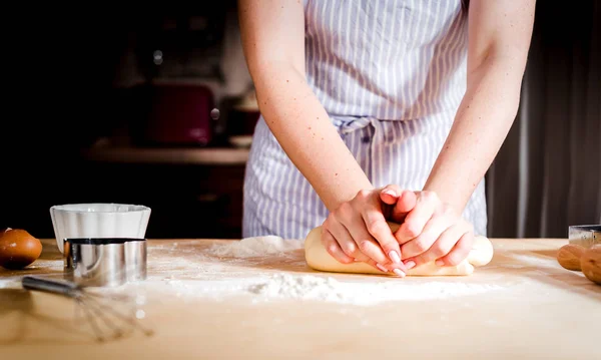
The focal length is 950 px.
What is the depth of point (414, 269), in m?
1.259
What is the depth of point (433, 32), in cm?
164.2
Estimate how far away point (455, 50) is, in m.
1.691
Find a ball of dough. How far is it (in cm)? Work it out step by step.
Pixel: (429, 269)
Edge pixels: (305, 255), (489, 261)
Apparent size = sqrt((489 - 305)**2 + (261 - 255)**2) = 184 px
True size ~ 25.0 cm
Depth = focal length * true size / apparent size = 950 * 25.0 / 184 = 129.1 cm
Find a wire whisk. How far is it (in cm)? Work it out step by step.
Pixel: (92, 307)
Edge pixels: (24, 276), (152, 334)
Apparent size = sqrt((152 - 24)**2 + (334 - 276)**2) = 141 px
True size ~ 15.9 cm
Depth = focal length * true size / apparent size = 950 * 15.9 / 141 = 107.1 cm
